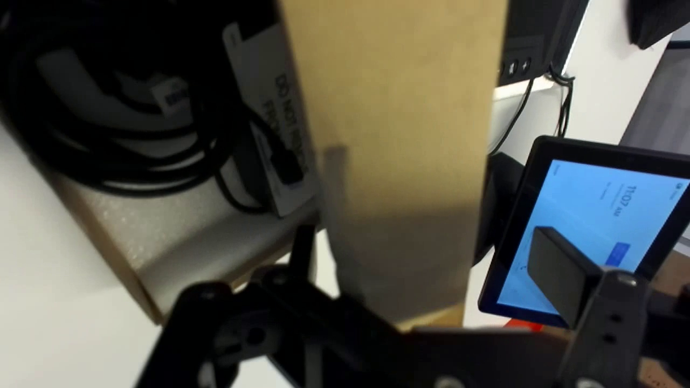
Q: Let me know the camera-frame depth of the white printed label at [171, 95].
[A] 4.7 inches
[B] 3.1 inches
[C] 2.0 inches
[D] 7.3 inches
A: [D] 7.3 inches
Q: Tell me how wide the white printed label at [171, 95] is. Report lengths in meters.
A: 0.015 meters.
